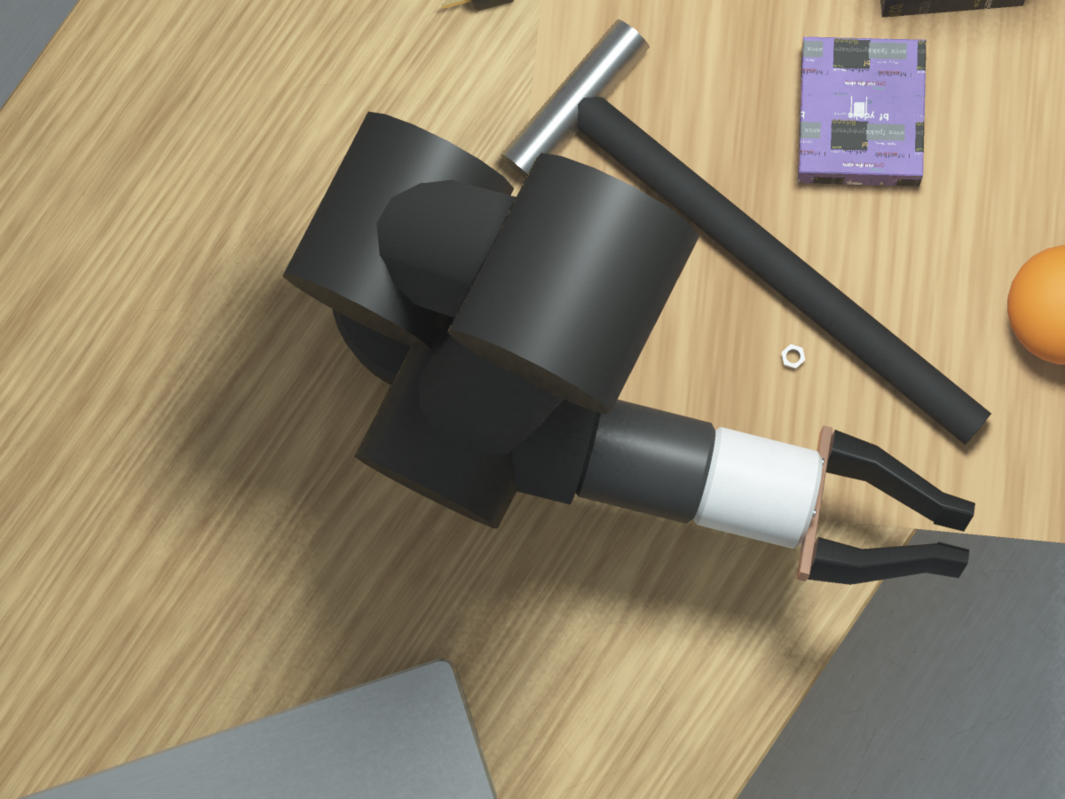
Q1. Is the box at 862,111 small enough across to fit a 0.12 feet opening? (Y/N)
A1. N

